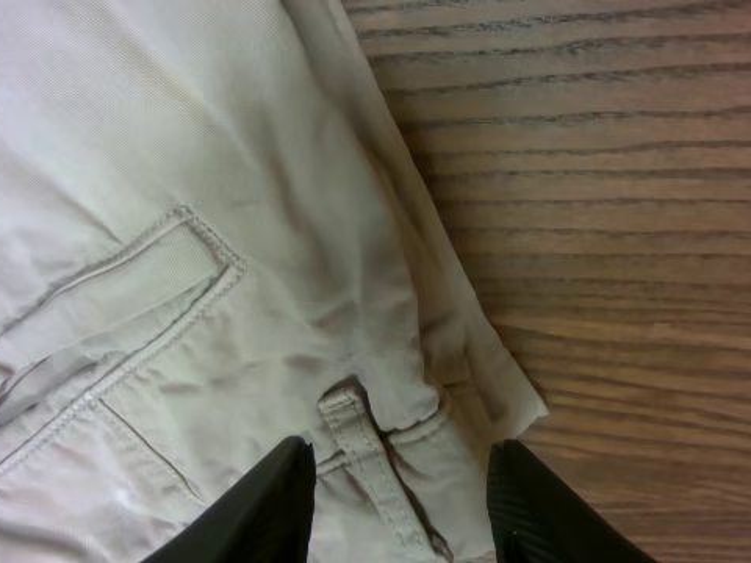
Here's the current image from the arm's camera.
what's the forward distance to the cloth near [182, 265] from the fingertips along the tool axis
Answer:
~83mm
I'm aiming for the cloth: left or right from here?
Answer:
left
